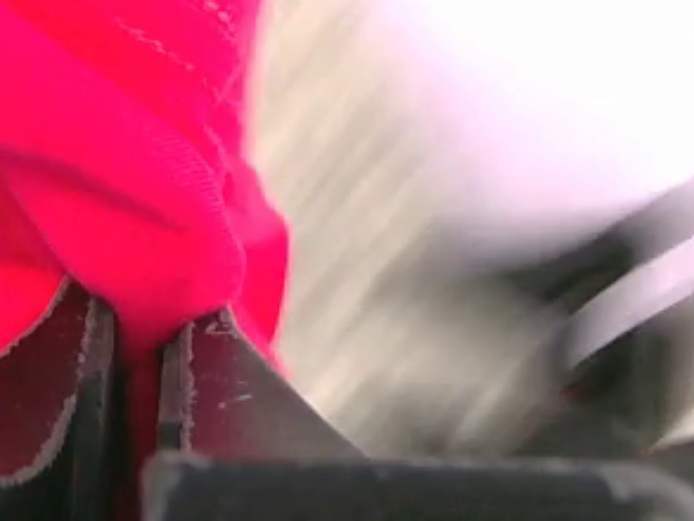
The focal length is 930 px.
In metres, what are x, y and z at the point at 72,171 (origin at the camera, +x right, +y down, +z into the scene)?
(-0.034, -0.011, 0.110)

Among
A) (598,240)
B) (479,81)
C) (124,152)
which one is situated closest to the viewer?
(124,152)

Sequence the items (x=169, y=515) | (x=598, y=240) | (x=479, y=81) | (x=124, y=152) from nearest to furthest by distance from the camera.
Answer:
(x=169, y=515)
(x=124, y=152)
(x=598, y=240)
(x=479, y=81)

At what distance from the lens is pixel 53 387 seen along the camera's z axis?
87 millimetres

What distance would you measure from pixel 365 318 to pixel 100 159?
1.837 feet

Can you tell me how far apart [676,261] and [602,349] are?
0.146 feet

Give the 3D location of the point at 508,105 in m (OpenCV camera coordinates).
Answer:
(0.122, -0.121, 0.736)

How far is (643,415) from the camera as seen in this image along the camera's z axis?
1.144 feet

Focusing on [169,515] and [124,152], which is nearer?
[169,515]

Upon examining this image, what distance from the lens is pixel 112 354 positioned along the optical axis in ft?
0.323

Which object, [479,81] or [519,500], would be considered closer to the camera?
[519,500]

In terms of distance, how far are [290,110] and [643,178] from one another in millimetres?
251

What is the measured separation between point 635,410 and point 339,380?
30.6 cm

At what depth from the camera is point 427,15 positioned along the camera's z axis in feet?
2.478

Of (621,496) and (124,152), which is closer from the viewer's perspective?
(621,496)

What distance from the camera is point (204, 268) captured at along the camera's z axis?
0.115m

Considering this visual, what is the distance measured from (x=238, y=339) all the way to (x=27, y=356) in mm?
23

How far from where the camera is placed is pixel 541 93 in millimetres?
711

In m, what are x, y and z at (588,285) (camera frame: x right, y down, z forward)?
(0.101, 0.009, 0.418)

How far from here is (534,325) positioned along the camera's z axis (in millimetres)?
439

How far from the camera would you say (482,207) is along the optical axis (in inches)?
30.70

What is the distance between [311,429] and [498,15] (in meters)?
0.673

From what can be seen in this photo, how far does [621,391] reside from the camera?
14.46 inches
